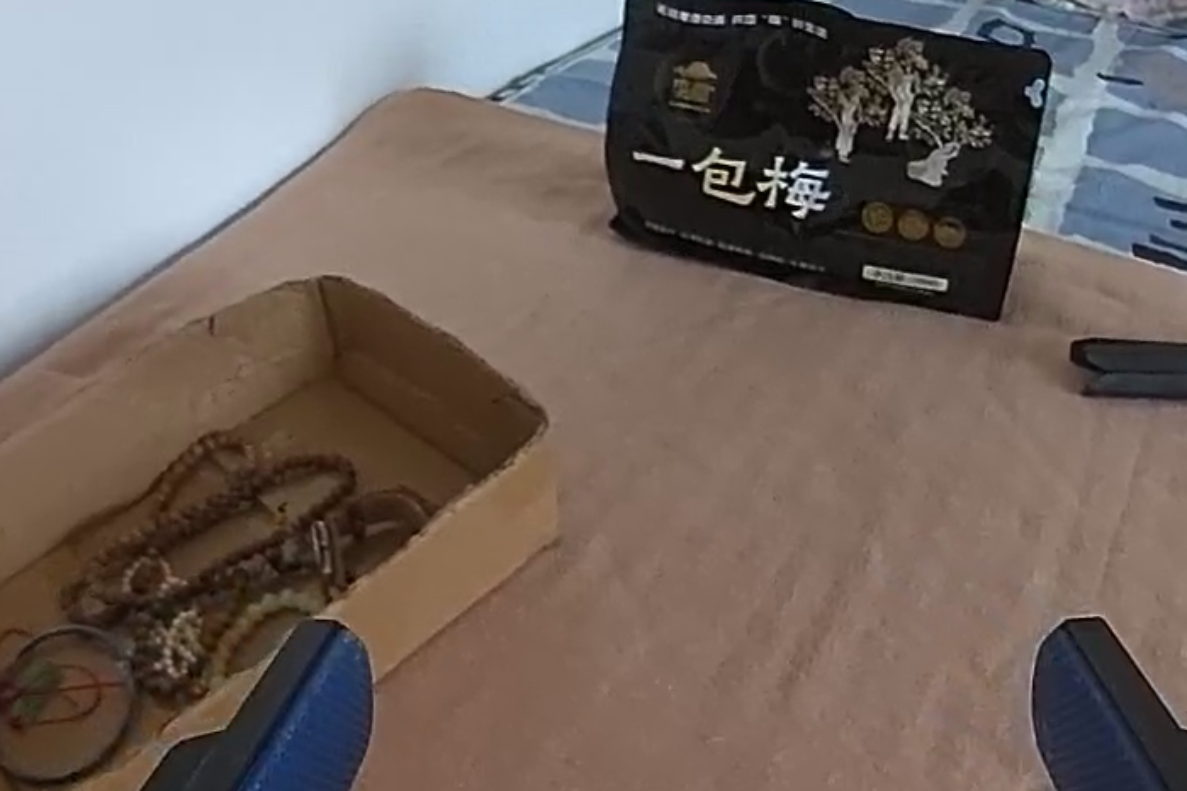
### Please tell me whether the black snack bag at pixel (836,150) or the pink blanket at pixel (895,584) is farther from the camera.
black snack bag

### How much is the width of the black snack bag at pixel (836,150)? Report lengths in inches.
5.9

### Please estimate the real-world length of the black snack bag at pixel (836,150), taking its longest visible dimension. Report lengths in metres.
0.236

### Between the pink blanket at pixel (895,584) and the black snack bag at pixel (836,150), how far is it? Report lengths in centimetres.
24.8

